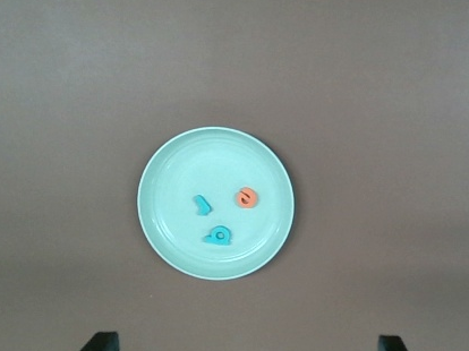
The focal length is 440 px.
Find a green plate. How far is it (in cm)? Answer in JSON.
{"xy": [165, 217], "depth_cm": 57.9}
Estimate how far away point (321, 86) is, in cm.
55.7
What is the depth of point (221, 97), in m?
0.561
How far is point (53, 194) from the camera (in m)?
0.586
